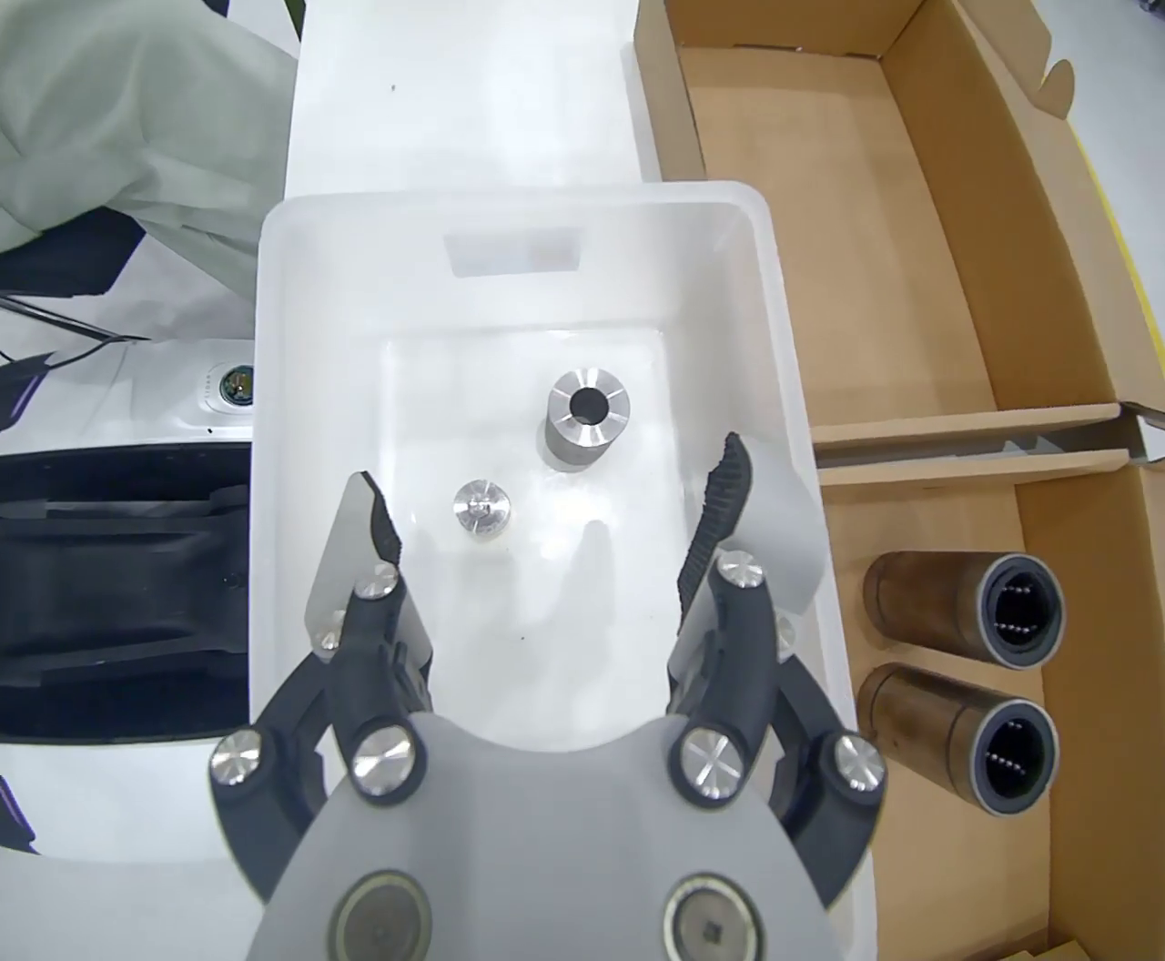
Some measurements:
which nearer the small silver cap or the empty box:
small silver cap
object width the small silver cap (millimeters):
26
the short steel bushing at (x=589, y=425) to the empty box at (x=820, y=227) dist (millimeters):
228
